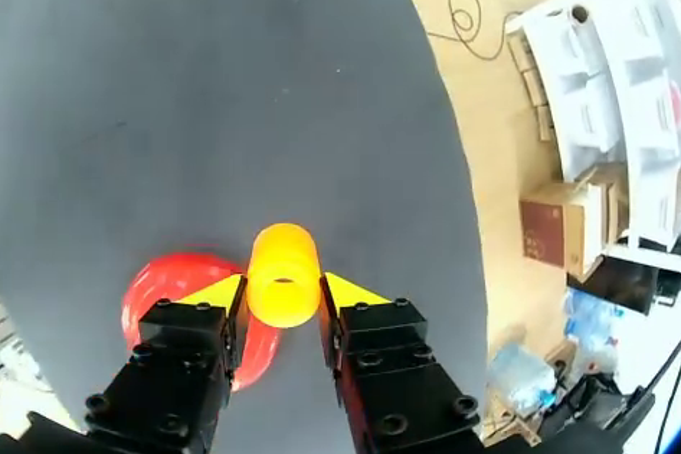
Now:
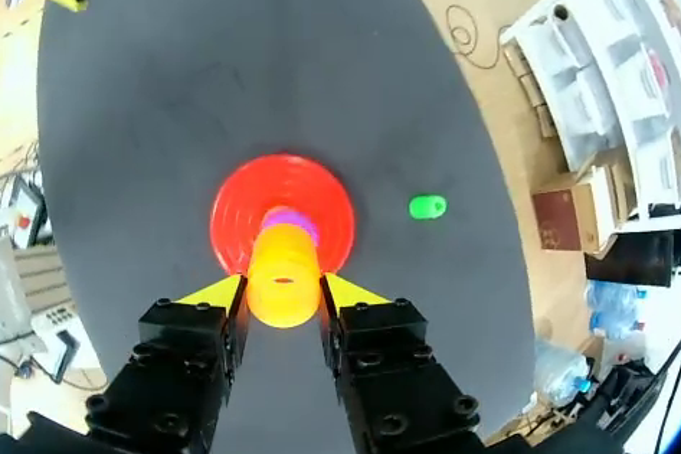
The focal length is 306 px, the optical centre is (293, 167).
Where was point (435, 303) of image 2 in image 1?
hidden
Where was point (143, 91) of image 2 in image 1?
[47, 156]
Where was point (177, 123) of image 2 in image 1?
[82, 201]
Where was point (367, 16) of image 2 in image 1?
[324, 47]
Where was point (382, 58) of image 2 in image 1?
[337, 116]
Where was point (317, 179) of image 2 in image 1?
hidden
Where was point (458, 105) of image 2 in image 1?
[437, 183]
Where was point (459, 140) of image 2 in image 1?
[429, 230]
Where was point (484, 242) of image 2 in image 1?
[437, 339]
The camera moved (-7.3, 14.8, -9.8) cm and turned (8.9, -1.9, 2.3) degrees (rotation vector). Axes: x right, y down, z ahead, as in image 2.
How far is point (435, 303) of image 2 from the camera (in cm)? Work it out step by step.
Same point in image 1: hidden, so can't triangulate
Depth by eye ~ 35.4 cm
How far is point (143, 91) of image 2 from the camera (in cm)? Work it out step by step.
Same point in image 1: (47, 156)
Lens distortion: too large to triangulate
Depth by eye ~ 37.9 cm
